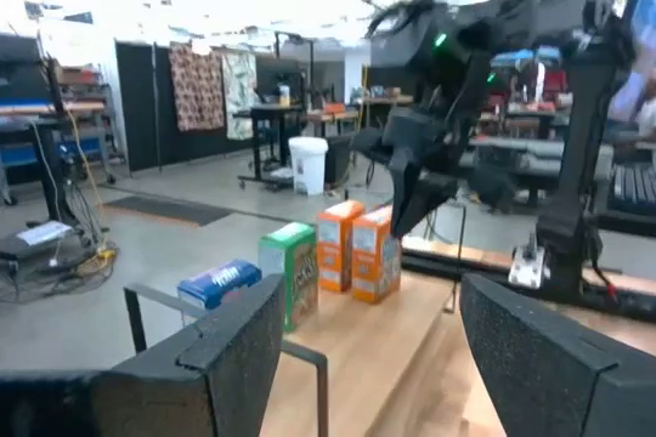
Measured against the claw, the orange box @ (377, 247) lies right.
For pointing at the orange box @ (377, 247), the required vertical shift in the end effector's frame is down.
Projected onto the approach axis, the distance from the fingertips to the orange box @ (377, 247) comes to 400 mm.
